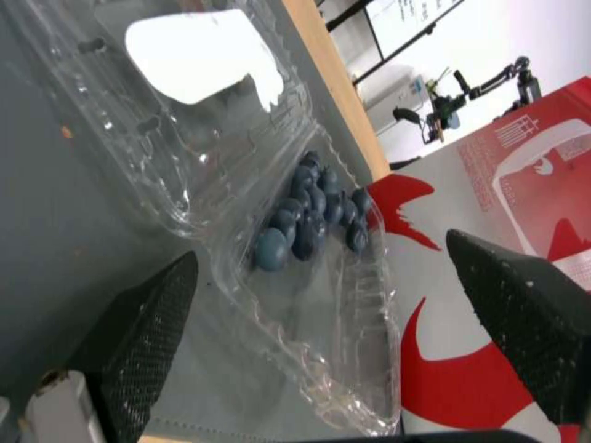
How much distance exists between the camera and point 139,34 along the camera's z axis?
14.3 centimetres

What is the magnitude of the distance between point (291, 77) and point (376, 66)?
8.854ft

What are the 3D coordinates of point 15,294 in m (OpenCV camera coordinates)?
(-0.074, 0.014, 0.078)

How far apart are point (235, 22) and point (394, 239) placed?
27.8 centimetres

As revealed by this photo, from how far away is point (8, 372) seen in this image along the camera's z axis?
0.239 feet

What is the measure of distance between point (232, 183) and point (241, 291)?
0.163 feet

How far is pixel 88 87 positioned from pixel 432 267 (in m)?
0.35

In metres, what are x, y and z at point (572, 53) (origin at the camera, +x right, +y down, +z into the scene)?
(2.494, -1.150, 2.666)

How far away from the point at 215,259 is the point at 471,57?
3239 mm

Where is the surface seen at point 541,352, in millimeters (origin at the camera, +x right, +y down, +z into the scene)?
(62, 24, 74)

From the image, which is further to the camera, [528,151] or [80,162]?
[528,151]

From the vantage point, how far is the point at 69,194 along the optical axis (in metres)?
0.10

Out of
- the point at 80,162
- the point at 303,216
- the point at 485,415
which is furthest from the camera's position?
the point at 485,415

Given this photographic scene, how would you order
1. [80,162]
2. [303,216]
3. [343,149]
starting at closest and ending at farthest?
[80,162]
[303,216]
[343,149]

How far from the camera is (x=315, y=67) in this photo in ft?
1.47

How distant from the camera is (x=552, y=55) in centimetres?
267.7

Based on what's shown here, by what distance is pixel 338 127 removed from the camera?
0.47 metres

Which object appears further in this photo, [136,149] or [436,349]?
[436,349]

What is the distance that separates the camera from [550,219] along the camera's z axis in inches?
11.48

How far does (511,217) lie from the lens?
1.033 feet

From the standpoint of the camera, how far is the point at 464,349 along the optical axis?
0.30 metres

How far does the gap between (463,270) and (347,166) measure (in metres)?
0.34

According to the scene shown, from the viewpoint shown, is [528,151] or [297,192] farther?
[528,151]
